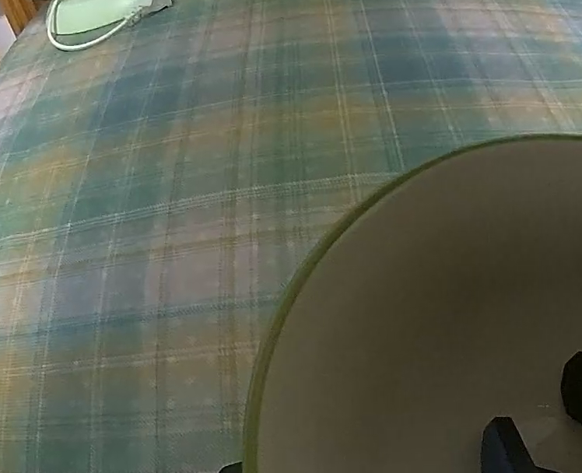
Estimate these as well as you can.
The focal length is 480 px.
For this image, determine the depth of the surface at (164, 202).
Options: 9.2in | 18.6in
9.2in
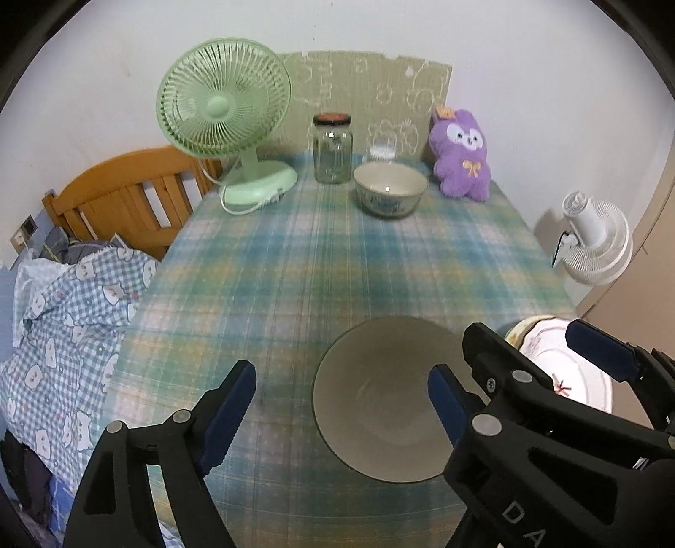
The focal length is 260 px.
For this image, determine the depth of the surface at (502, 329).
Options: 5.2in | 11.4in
11.4in
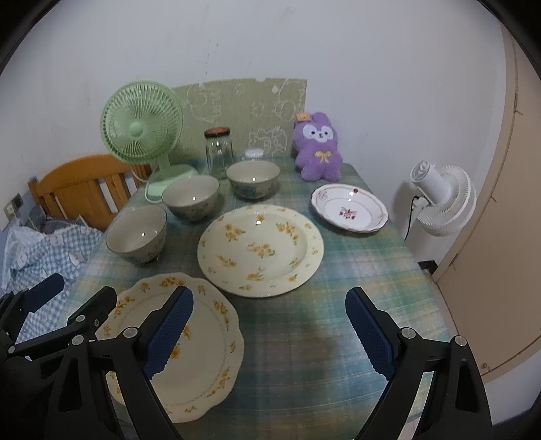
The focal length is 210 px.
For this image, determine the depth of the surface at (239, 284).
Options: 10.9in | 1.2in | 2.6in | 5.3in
10.9in
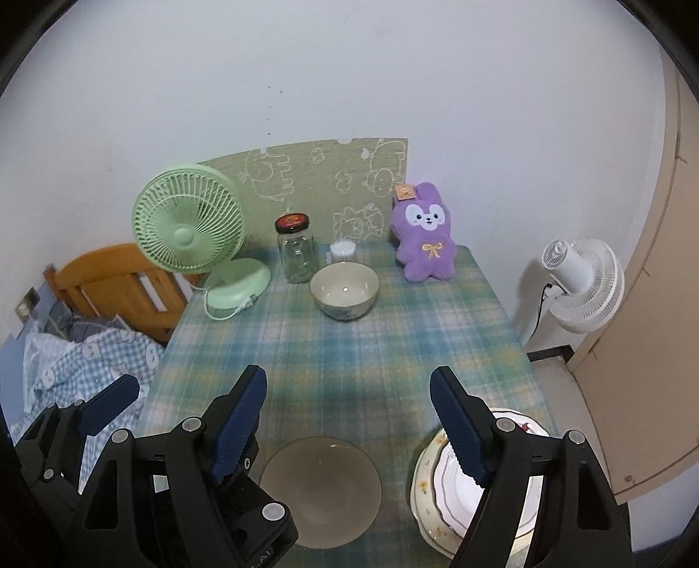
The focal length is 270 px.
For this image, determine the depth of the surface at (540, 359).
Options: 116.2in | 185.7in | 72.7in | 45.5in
45.5in
